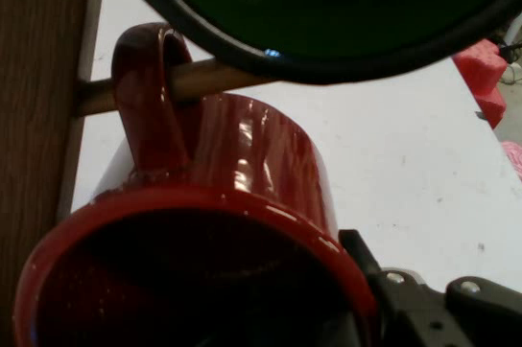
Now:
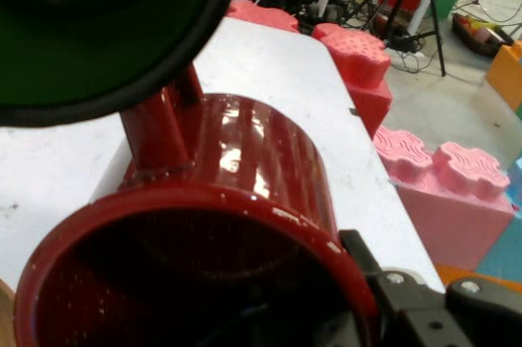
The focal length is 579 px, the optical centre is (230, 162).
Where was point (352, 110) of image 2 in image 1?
[479, 114]
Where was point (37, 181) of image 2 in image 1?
hidden
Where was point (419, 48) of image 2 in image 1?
[516, 59]
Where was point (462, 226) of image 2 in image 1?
out of view
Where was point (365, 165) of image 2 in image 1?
[498, 173]
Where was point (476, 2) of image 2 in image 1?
out of view
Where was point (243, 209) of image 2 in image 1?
moved
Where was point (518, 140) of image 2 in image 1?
out of view
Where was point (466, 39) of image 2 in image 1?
out of view
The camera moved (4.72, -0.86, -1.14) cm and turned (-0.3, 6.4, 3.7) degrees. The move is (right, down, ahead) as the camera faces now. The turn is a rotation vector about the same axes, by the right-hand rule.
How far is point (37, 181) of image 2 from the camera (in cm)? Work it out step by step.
Same point in image 1: hidden, so can't triangulate
Depth by eye ~ 39.5 cm
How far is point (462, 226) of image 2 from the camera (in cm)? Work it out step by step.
Same point in image 1: out of view, so can't triangulate
Depth by eye ~ 106.2 cm
